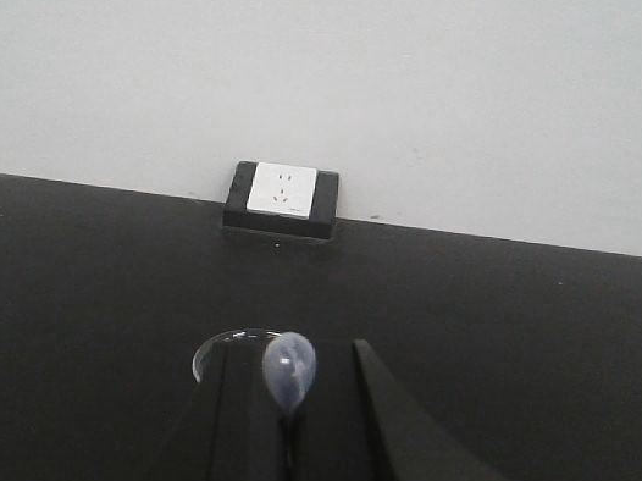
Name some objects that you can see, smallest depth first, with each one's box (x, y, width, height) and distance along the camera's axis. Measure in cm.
- clear glass bowl: [192, 328, 89, 54], 51.4 cm
- black power outlet box: [223, 161, 116, 78], 78.0 cm

